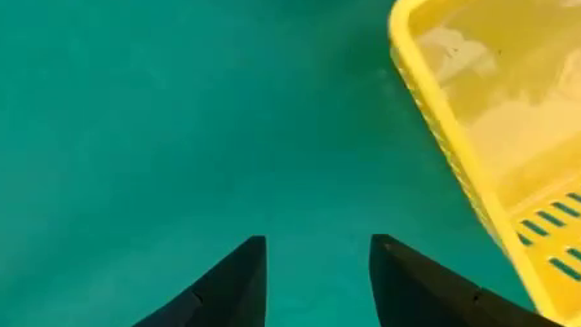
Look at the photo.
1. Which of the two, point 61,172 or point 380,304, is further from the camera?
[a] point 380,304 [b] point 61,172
b
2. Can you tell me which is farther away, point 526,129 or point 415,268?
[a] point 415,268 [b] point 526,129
b
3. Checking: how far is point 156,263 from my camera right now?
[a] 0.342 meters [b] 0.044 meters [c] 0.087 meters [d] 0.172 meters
d
